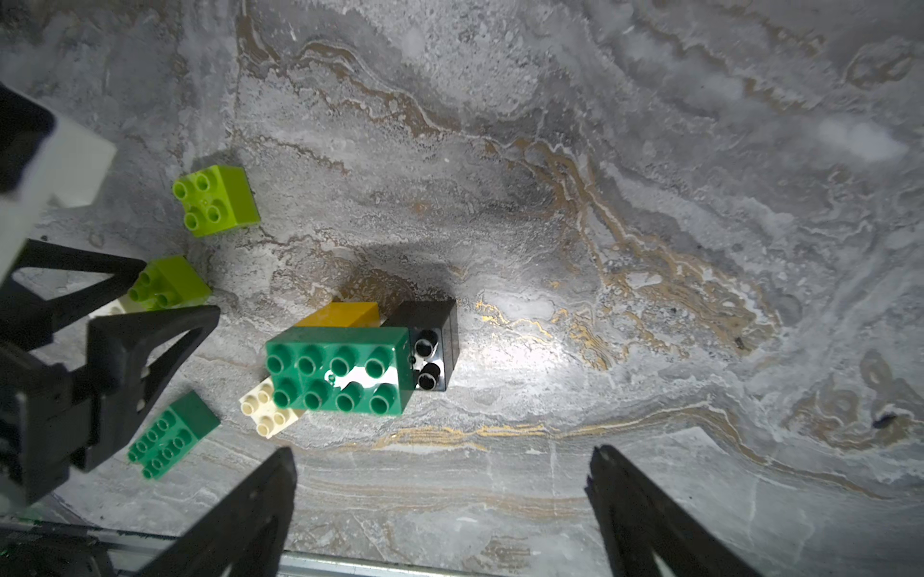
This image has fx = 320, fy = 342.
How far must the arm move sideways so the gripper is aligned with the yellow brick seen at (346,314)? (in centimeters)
Left 6 centimeters.
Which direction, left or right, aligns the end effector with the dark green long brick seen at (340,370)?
Left.
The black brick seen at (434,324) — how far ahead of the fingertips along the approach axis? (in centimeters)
7 centimeters.
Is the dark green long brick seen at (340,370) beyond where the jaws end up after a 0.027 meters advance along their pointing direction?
Yes.
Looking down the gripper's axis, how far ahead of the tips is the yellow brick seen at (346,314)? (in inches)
3 inches.
